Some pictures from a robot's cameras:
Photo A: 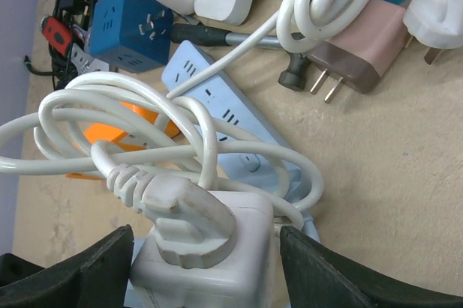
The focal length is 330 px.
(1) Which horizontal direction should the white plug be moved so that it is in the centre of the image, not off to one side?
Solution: left
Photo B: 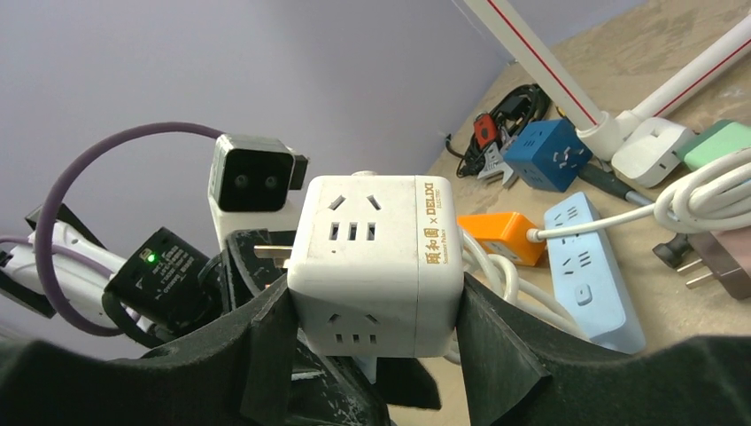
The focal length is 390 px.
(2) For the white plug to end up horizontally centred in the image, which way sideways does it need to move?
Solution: left
